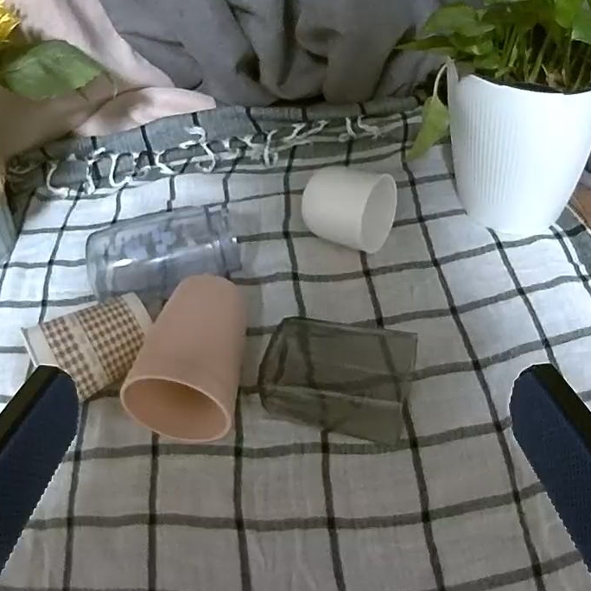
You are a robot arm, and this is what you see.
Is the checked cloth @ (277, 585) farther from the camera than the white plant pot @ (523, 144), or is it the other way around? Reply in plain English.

The white plant pot, by depth.

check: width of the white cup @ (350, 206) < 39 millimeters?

No

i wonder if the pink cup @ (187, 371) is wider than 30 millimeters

Yes

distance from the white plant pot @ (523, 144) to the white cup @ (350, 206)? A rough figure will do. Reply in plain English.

147 millimeters

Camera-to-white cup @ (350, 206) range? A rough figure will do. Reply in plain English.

Close to 425 millimeters.

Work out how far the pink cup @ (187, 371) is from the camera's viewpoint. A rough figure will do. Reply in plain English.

It's about 309 millimeters away.

